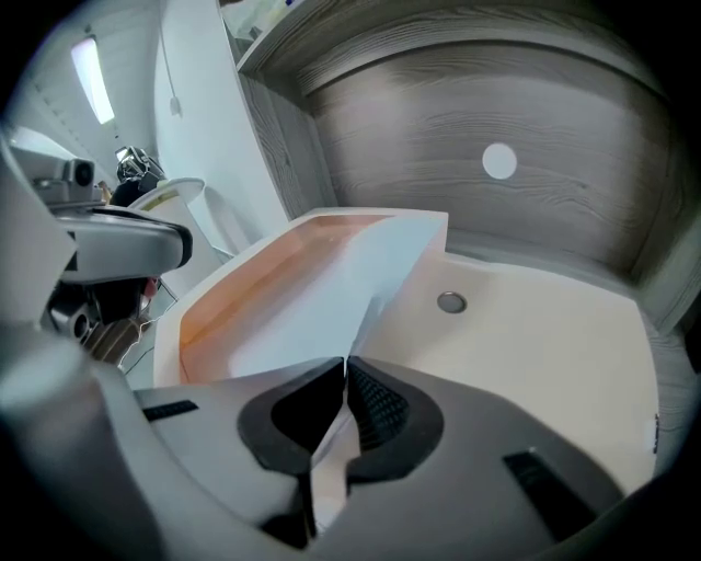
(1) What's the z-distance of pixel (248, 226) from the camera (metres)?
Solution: Somewhere near 0.781 m.
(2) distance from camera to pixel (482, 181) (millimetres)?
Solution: About 182 mm.
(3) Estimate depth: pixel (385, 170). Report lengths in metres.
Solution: Maybe 0.258 m.
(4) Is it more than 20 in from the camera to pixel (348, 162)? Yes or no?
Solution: no
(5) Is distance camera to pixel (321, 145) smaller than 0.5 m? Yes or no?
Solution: yes
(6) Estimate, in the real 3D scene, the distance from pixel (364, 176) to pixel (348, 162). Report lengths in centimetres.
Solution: Straight line: 4.2 cm.
